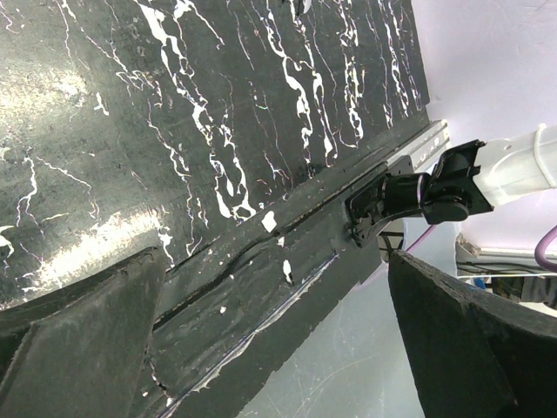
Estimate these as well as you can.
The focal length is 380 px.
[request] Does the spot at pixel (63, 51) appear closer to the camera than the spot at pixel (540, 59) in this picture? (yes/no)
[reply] Yes
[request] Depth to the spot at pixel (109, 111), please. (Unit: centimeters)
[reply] 26.7 cm
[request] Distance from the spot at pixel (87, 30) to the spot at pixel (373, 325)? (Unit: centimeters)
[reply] 47.7 cm
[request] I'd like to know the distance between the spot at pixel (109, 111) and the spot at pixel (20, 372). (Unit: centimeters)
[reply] 23.5 cm
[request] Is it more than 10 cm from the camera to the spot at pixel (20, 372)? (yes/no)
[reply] No
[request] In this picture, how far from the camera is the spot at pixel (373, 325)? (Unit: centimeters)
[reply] 53.0 cm
